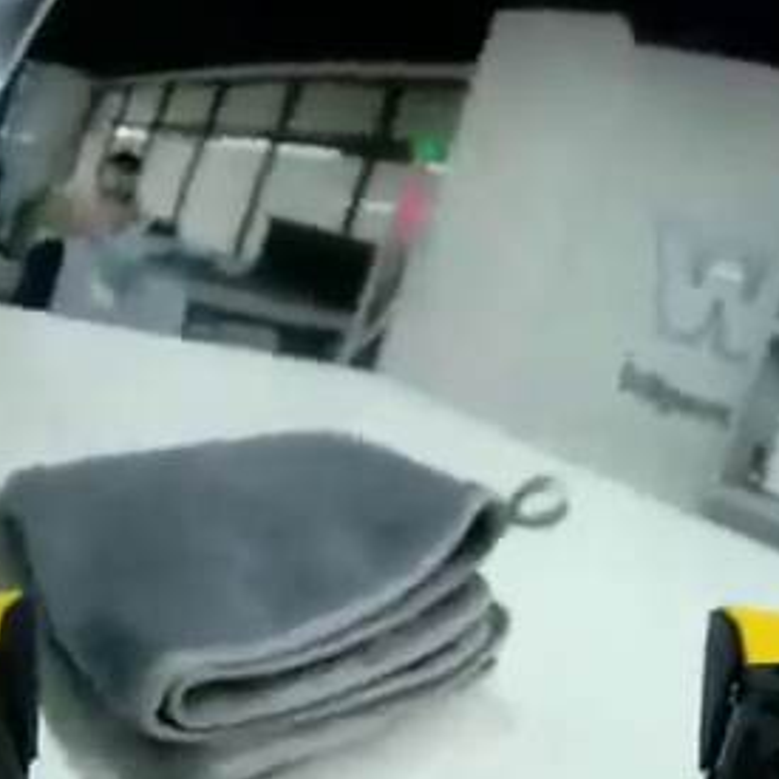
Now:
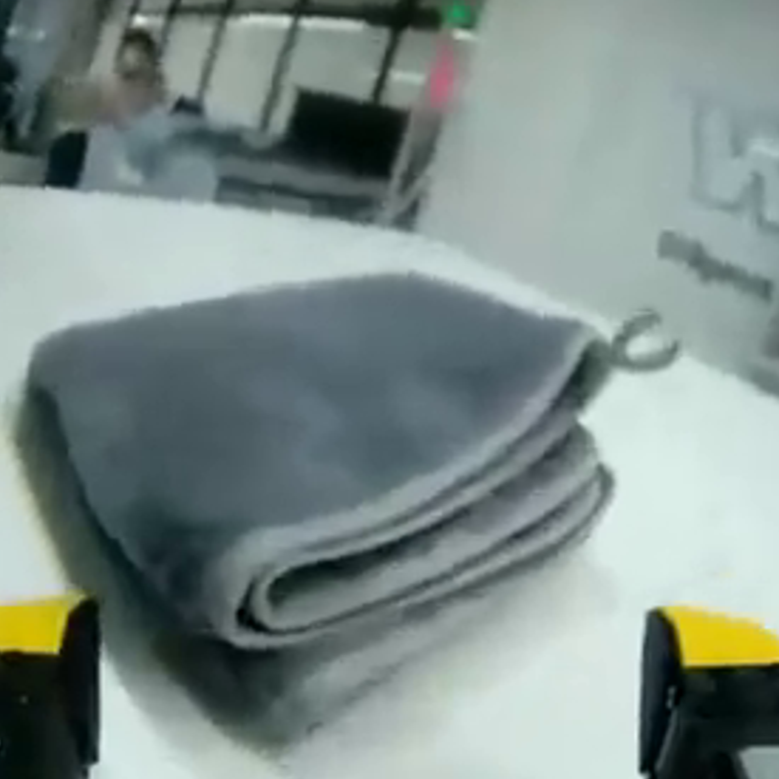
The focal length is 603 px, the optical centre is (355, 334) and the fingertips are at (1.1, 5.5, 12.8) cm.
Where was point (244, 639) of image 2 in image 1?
[162, 733]
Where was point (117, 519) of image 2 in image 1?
[69, 633]
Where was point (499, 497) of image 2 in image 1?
[395, 634]
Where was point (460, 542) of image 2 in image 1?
[355, 670]
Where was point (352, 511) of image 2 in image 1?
[259, 640]
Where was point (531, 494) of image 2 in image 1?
[424, 633]
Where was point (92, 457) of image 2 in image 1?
[52, 579]
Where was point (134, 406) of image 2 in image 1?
[91, 537]
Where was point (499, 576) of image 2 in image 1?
[391, 699]
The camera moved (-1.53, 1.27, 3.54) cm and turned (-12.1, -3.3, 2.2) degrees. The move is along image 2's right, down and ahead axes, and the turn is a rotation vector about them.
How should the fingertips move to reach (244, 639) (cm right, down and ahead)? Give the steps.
Match in image 1: (162, 733)
Lens distortion: too large to triangulate
Estimated depth ≈ 11.4 cm
Right of the camera ≈ -2.3 cm
Down from the camera ≈ 6.4 cm
From the fingertips = (right, down, depth) - fingertips = (-2.3, 6.4, 11.4) - (1.1, 5.5, 12.8) = (-3.4, 0.9, -1.4) cm
Between the fingers? maybe
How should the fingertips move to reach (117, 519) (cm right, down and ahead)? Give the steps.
Match in image 1: (69, 633)
Lens distortion: too large to triangulate
Estimated depth ≈ 13.6 cm
Right of the camera ≈ -5.9 cm
Down from the camera ≈ 4.6 cm
From the fingertips = (right, down, depth) - fingertips = (-5.9, 4.6, 13.6) - (1.1, 5.5, 12.8) = (-7.0, -0.9, 0.8) cm
Between the fingers? no
